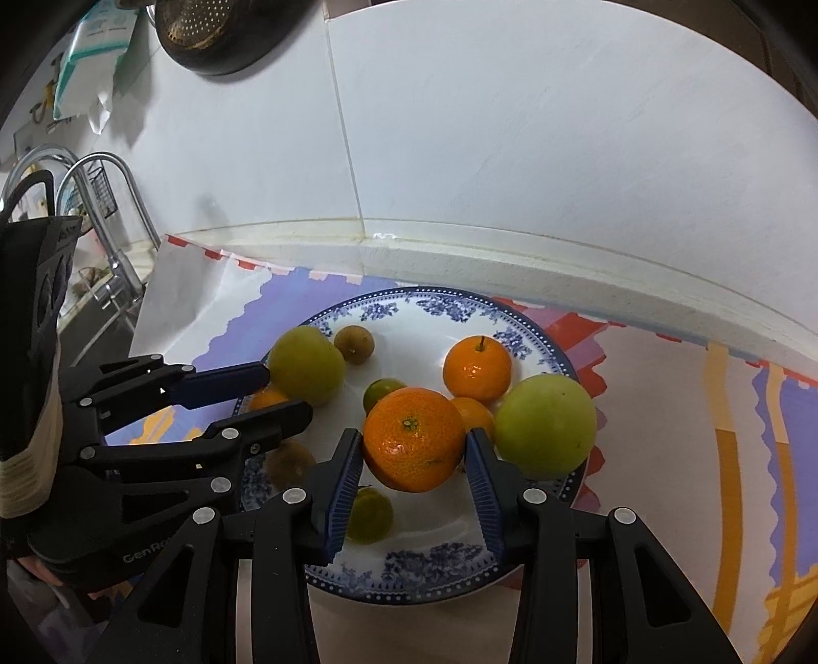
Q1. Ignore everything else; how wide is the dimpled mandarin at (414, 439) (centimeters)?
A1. about 3.8 centimeters

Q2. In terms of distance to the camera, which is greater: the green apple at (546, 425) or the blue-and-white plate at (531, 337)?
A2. the blue-and-white plate

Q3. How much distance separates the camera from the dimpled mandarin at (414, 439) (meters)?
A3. about 0.106 meters

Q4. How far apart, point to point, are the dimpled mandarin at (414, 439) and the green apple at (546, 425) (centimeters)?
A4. about 5.5 centimeters

